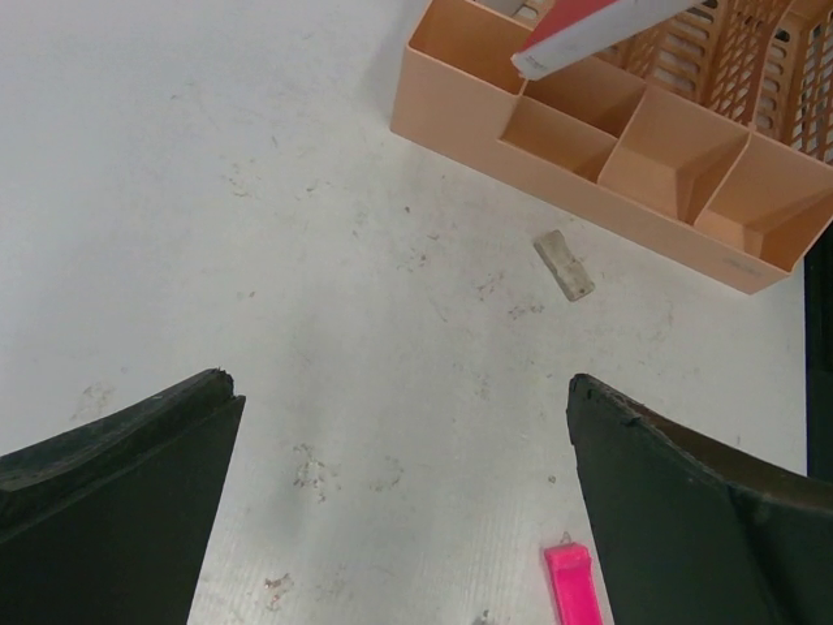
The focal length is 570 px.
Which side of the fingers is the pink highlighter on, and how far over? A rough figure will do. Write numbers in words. right by four inches
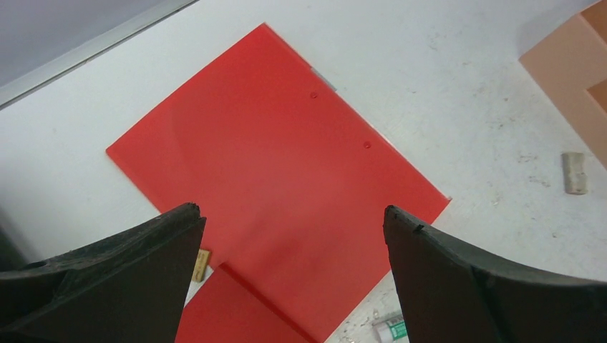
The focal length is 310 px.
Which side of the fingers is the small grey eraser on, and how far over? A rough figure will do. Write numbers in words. right by fourteen inches
